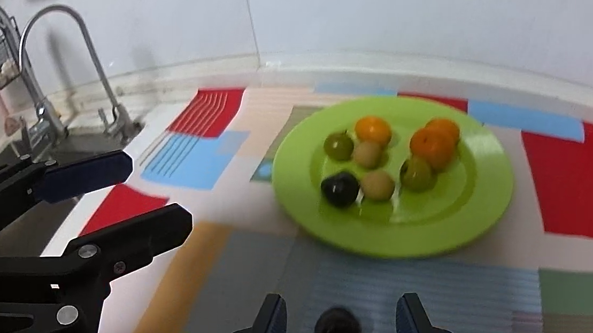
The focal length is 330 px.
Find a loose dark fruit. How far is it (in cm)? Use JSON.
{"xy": [337, 327], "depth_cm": 18.5}
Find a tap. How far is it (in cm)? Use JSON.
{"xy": [94, 54], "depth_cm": 32.5}
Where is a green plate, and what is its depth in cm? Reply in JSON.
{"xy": [489, 177], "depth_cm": 26.8}
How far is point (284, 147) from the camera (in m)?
0.312
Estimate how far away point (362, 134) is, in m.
0.308
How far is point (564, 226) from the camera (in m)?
0.244
